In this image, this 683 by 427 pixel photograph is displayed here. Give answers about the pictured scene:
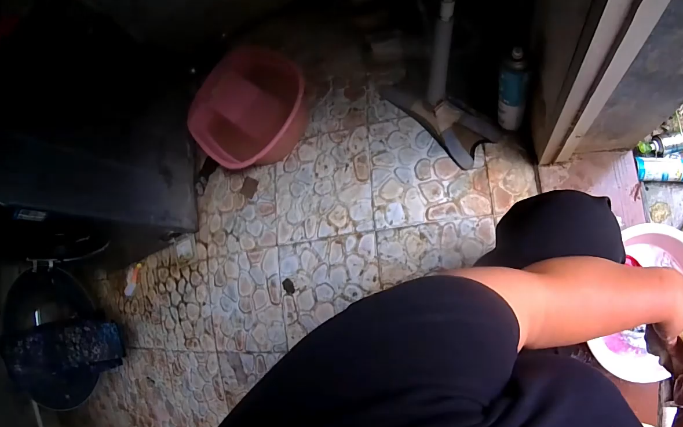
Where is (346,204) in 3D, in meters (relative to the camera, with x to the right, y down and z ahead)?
(0.013, -0.022, 0.934)

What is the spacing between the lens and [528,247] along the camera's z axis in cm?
32.9

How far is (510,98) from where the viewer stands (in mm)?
659

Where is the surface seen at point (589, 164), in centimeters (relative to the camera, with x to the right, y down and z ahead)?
(58.2, -13.7, 70.3)

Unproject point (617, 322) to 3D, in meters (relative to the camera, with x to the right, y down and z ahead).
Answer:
(0.239, 0.095, 0.234)

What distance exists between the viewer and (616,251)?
0.314 meters

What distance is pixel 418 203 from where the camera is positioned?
33.97 inches

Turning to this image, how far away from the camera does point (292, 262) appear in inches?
38.06

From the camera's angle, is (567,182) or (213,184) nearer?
(567,182)

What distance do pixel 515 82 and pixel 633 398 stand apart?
0.778m

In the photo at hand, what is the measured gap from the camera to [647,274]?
24.8cm

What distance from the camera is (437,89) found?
0.769 m

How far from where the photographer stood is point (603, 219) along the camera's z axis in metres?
0.316

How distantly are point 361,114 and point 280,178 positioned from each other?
0.953 ft

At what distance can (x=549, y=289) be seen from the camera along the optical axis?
0.763 ft

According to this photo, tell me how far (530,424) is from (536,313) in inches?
4.56

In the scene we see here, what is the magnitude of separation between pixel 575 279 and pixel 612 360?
56.2 centimetres

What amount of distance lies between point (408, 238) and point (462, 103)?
37.5cm

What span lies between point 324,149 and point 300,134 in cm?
10.3

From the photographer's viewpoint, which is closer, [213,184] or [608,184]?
[608,184]
